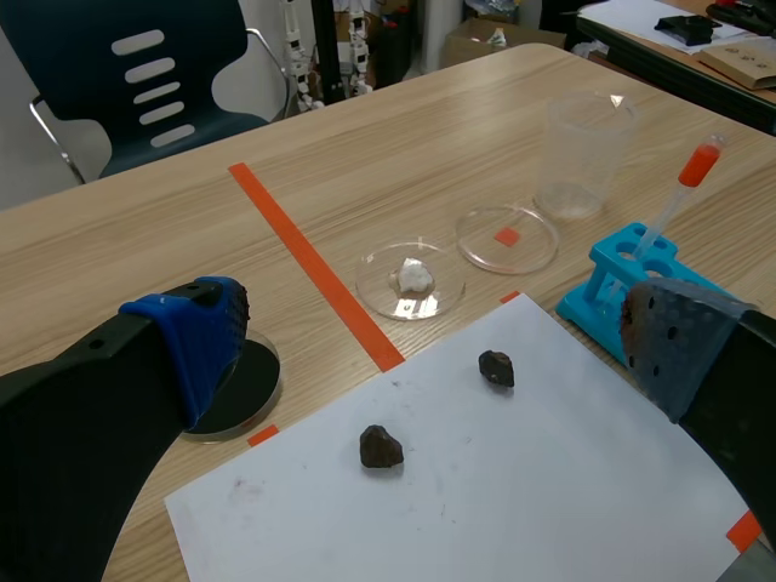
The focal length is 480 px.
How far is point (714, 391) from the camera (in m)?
0.08
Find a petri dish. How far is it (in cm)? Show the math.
Location: (378, 267)
Endpoints: (358, 293), (458, 268)
Span in the image = √((458 − 358)² + (293 − 268)²) = 103 px
Actual span ≈ 8.9 cm
Depth = focal length × actual span / span in the image = 480 × 8.9 / 103 = 41.5 cm
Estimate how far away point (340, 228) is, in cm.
45.3
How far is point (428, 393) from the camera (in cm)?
33.1
